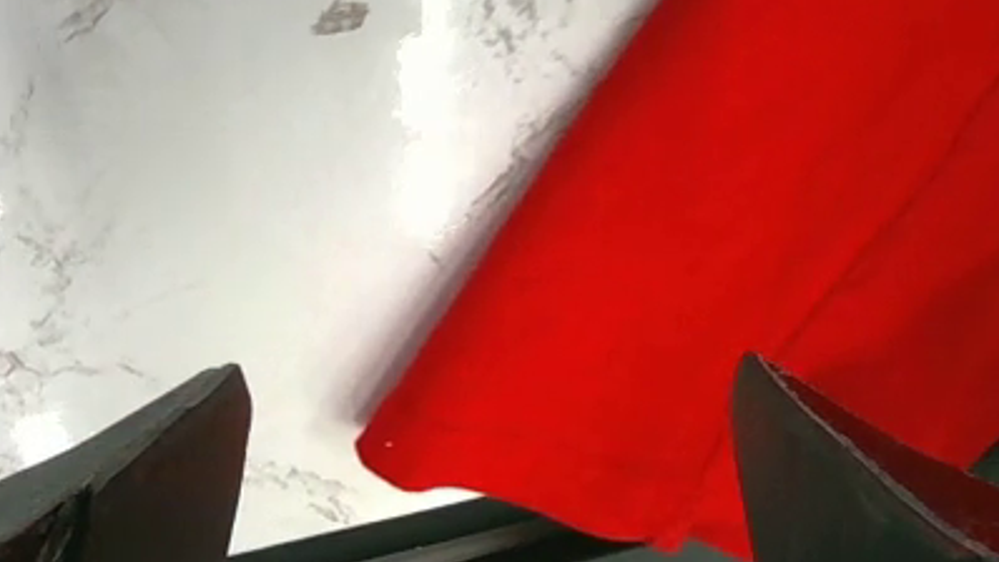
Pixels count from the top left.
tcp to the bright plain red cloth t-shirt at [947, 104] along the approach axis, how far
It's 4.3 in.
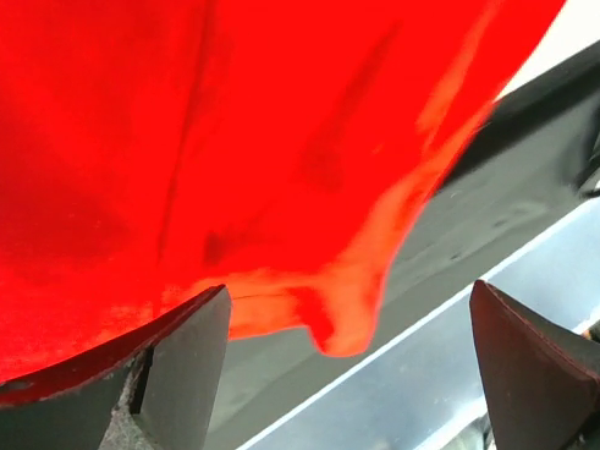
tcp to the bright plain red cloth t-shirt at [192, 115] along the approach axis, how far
It's 1.0 in.
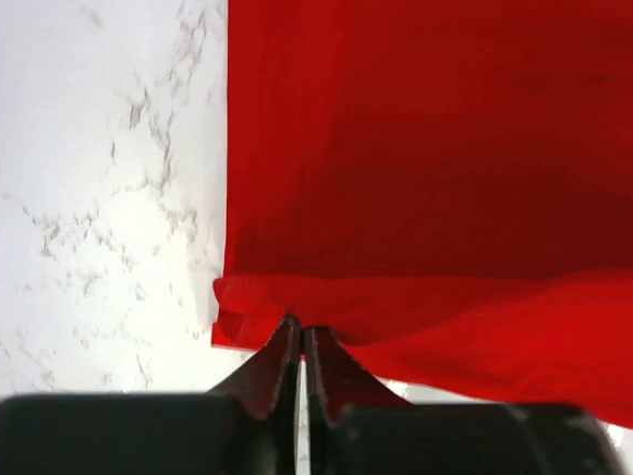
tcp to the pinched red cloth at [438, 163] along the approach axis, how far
It's 2.9 in.
